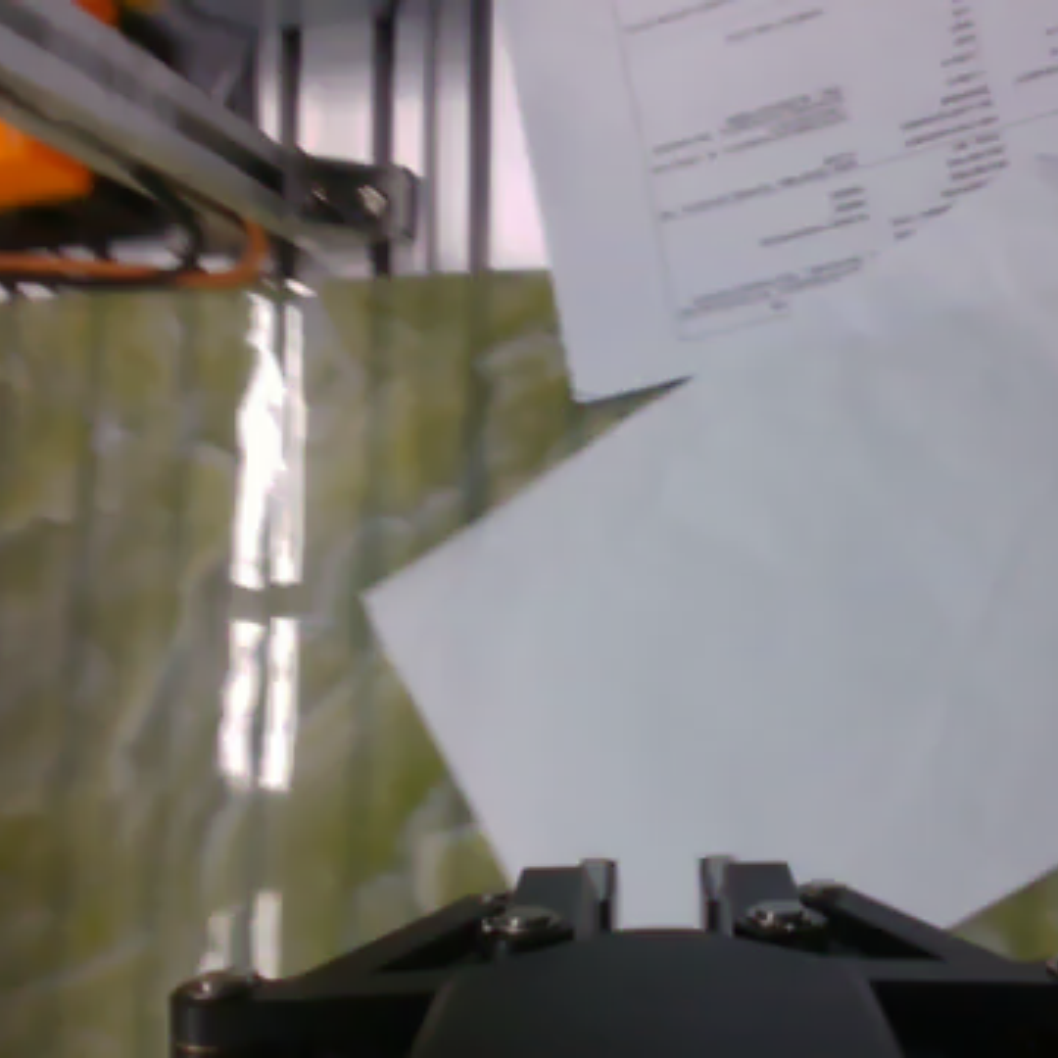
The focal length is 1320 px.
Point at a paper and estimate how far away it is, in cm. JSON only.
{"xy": [927, 592], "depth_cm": 45.9}
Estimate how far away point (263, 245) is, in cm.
52.2
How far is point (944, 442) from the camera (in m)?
0.463
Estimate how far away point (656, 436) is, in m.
0.484
